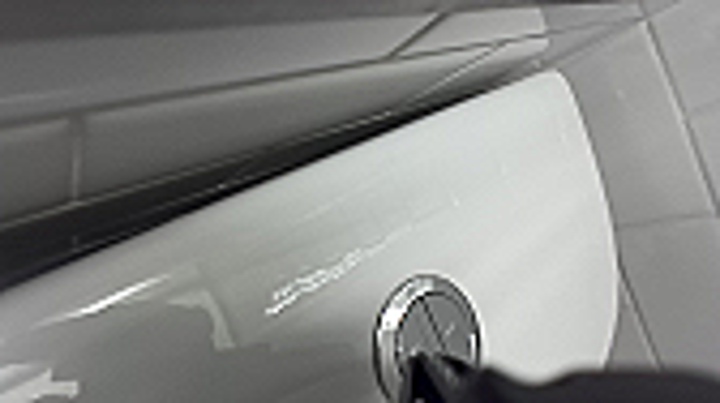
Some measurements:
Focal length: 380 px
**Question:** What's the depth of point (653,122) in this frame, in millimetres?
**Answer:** Around 309 mm

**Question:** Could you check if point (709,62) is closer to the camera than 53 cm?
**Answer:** Yes

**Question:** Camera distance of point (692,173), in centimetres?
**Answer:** Around 30.1 cm

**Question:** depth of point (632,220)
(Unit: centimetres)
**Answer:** Around 33.9 cm

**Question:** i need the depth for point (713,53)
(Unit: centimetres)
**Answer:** Around 27.7 cm

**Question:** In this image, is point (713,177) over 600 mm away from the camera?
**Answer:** No

